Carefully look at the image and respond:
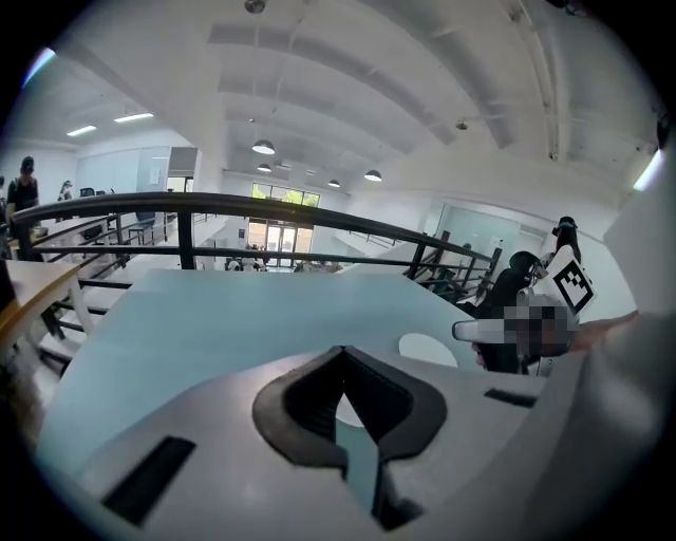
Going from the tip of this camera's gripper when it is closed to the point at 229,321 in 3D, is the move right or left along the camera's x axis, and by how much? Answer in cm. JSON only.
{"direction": "left", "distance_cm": 25.9}

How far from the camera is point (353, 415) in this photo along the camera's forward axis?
0.645 ft

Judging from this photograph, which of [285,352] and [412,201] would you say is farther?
[412,201]

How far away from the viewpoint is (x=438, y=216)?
5401mm

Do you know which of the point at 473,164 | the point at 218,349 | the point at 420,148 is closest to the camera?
the point at 218,349

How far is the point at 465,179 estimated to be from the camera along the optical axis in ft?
11.010

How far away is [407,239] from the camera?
3.409 ft

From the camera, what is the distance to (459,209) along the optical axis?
487.4 centimetres

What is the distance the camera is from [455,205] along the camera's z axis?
4.751 m

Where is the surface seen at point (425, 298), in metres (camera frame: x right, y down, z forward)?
(0.401, 0.139, 0.696)

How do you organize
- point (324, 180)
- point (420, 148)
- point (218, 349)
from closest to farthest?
point (218, 349), point (420, 148), point (324, 180)

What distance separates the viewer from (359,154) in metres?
5.257

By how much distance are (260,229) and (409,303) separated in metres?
7.652

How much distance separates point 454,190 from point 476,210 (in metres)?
1.701

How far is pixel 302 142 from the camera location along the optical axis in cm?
470.2

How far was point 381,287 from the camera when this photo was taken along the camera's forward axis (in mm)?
703

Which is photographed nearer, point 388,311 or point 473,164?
point 388,311

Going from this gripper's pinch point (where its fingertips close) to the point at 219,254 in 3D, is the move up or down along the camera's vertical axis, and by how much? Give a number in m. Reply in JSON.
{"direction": "up", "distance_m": 0.118}

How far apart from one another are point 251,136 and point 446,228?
7.780m

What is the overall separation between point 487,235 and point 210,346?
6594mm

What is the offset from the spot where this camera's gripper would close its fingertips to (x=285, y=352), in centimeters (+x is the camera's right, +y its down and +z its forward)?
(-11.5, 11.2, 17.8)

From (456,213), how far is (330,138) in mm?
5206

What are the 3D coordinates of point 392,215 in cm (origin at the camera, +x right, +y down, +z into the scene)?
(198.7, -204.4, 572.9)

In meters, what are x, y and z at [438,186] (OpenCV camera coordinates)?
(2.963, -2.474, 4.044)

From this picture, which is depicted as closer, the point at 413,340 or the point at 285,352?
the point at 285,352

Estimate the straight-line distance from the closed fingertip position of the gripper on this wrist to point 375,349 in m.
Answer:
0.285

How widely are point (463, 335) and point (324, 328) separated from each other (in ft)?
0.988
